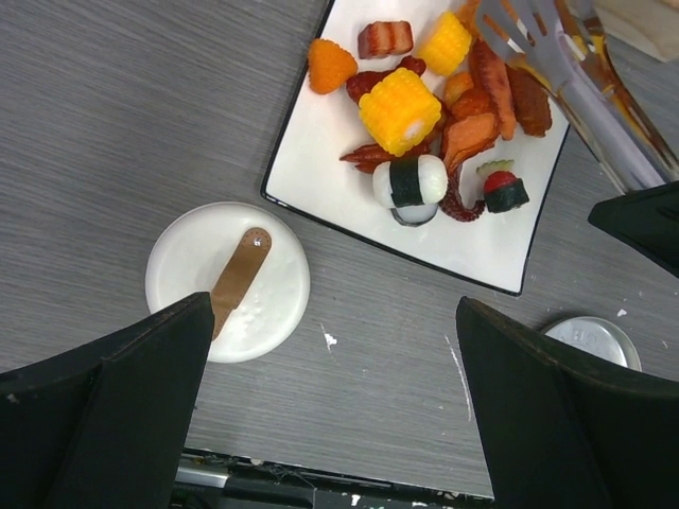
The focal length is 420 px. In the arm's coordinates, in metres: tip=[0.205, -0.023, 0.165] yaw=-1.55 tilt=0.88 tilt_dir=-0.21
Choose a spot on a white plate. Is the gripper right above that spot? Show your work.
White plate: pixel (484, 251)
Going straight down, the gripper lands at: (282, 274)
Offset right in the picture ≈ 0.156 m
Offset up in the picture ≈ 0.016 m
Picture right, in the arm's axes = (cos(yaw), sin(yaw)) = (cos(-1.55), sin(-1.55)) = (0.021, -1.000)
Picture up, in the arm's axes = (-sin(yaw), cos(yaw)) = (1.000, 0.021)
Move = offset right · picture right + offset up · picture up = 0.156 · (0.021, -1.000) + 0.016 · (1.000, 0.021) = (0.019, -0.156) m
Goal = tip + move = (0.205, -0.023) + (0.019, -0.156) = (0.224, -0.179) m
Length of the move = √(0.019² + (-0.156)²) = 0.157 m
Lined up (within 0.02 m)? 0.157 ≥ 0.02, so no
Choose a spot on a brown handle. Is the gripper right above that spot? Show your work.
Brown handle: pixel (253, 248)
Going straight down, the gripper lands at: (282, 274)
Offset right in the picture ≈ -0.021 m
Offset up in the picture ≈ 0.016 m
Picture right, in the arm's axes = (cos(yaw), sin(yaw)) = (cos(-1.55), sin(-1.55)) = (0.021, -1.000)
Picture up, in the arm's axes = (-sin(yaw), cos(yaw)) = (1.000, 0.021)
Move = offset right · picture right + offset up · picture up = -0.021 · (0.021, -1.000) + 0.016 · (1.000, 0.021) = (0.016, 0.021) m
Goal = tip + move = (0.205, -0.023) + (0.016, 0.021) = (0.221, -0.002) m
Length of the move = √(0.016² + 0.021²) = 0.026 m
Lined up (within 0.02 m)? 0.026 ≥ 0.02, so no
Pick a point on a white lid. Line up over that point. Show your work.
White lid: pixel (189, 257)
Going straight down, the gripper lands at: (282, 274)
Offset right in the picture ≈ -0.060 m
Offset up in the picture ≈ 0.011 m
Picture right, in the arm's axes = (cos(yaw), sin(yaw)) = (cos(-1.55), sin(-1.55)) = (0.021, -1.000)
Picture up, in the arm's axes = (-sin(yaw), cos(yaw)) = (1.000, 0.021)
Move = offset right · picture right + offset up · picture up = -0.060 · (0.021, -1.000) + 0.011 · (1.000, 0.021) = (0.010, 0.060) m
Goal = tip + move = (0.205, -0.023) + (0.010, 0.060) = (0.215, 0.037) m
Length of the move = √(0.010² + 0.060²) = 0.061 m
Lined up already (within 0.02 m)? 0.061 ≥ 0.02, so no
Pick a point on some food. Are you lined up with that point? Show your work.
Food: pixel (383, 39)
Going straight down, the gripper lands at: (282, 274)
Offset right in the picture ≈ 0.064 m
Offset up in the picture ≈ 0.159 m
Picture right, in the arm's axes = (cos(yaw), sin(yaw)) = (cos(-1.55), sin(-1.55)) = (0.021, -1.000)
Picture up, in the arm's axes = (-sin(yaw), cos(yaw)) = (1.000, 0.021)
Move = offset right · picture right + offset up · picture up = 0.064 · (0.021, -1.000) + 0.159 · (1.000, 0.021) = (0.160, -0.061) m
Goal = tip + move = (0.205, -0.023) + (0.160, -0.061) = (0.365, -0.084) m
Length of the move = √(0.160² + (-0.061)²) = 0.171 m
Lined up (within 0.02 m)? 0.171 ≥ 0.02, so no
